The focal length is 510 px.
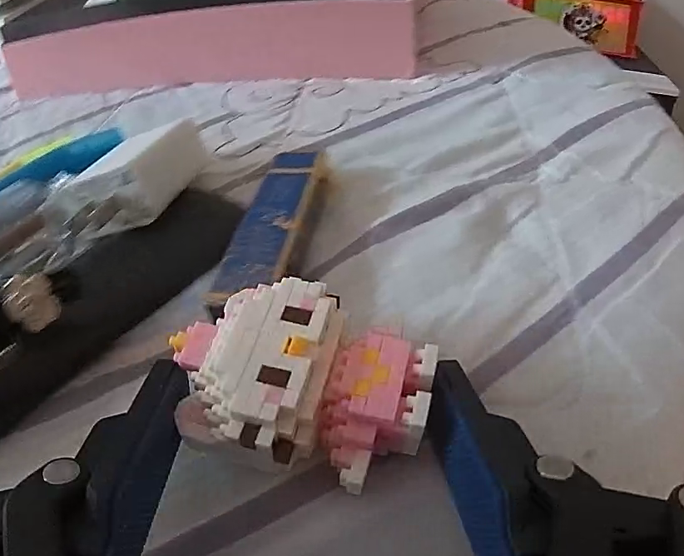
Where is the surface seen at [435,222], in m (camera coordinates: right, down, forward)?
(0.032, -0.018, 0.172)

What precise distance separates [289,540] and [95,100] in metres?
0.282

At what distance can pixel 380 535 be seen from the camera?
100mm

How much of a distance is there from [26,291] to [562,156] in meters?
0.201

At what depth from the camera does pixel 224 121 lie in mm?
240

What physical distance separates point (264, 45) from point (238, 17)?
0.022m

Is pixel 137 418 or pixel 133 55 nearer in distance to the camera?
pixel 137 418

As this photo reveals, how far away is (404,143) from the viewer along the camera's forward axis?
0.686ft

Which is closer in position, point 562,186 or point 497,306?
point 497,306

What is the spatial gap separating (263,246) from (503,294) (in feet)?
0.240

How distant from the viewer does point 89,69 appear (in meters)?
0.282

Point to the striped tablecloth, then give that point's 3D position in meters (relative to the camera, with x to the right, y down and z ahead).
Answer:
[522, 206], at (0.065, -0.025, 0.176)

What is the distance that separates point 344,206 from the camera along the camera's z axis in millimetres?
181

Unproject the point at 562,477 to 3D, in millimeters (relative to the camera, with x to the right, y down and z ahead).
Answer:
(36, 33, 74)

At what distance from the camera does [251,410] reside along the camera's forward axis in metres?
0.093

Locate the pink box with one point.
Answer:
(214, 57)

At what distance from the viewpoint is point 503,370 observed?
0.422 ft

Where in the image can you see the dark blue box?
[272, 227]

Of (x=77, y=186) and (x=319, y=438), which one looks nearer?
(x=319, y=438)

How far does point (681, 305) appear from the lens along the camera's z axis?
0.454ft
